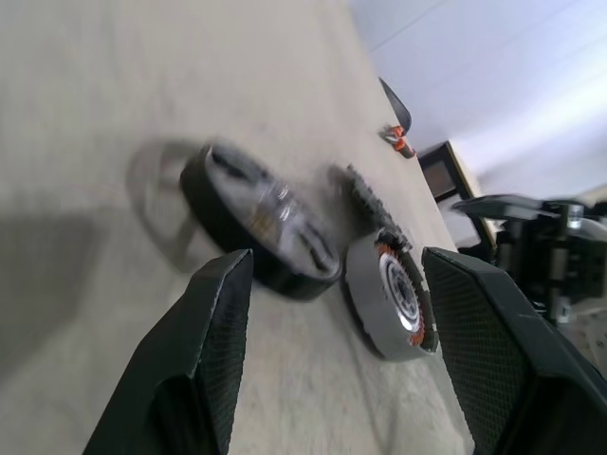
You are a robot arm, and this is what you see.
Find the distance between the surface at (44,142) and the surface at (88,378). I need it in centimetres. 7.6 cm.
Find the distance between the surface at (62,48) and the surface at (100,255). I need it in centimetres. 8.6 cm.
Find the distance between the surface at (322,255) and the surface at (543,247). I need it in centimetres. 16.6 cm.
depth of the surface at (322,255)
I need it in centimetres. 18.1 cm.
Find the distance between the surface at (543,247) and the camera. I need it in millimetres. 247 mm.
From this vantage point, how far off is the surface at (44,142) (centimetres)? 11.9 cm.
